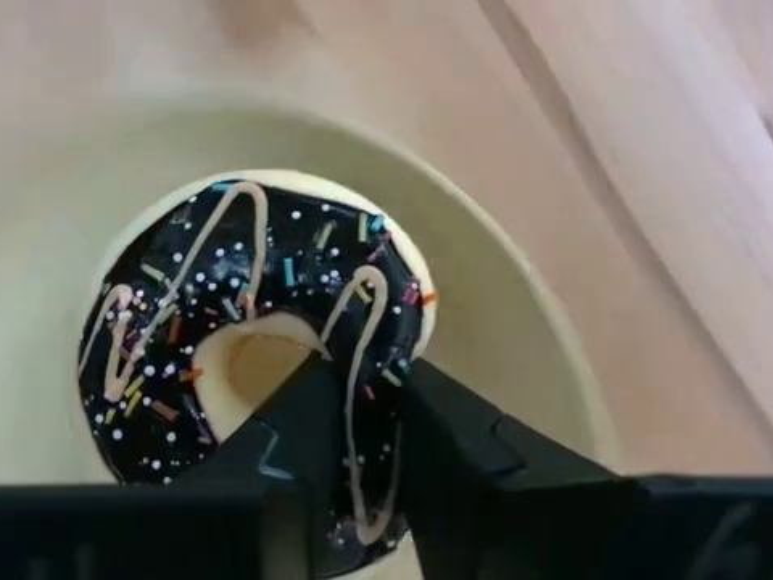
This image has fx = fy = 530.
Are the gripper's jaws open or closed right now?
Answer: Mostly closed, around the donut's ring
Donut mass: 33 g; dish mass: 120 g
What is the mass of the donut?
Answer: 33 g
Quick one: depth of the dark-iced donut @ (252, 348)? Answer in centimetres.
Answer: About 10.5 centimeters from the camera.
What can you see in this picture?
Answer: I can see a donut with dark icing and sprinkles, a pale round dish, a light wooden surface and a black gripper.
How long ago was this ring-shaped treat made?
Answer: The photo can't show how long ago it was made.
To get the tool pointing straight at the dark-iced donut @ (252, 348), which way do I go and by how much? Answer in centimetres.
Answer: Slide 2.4 centimeters to the left and 0.7 centimeters up.
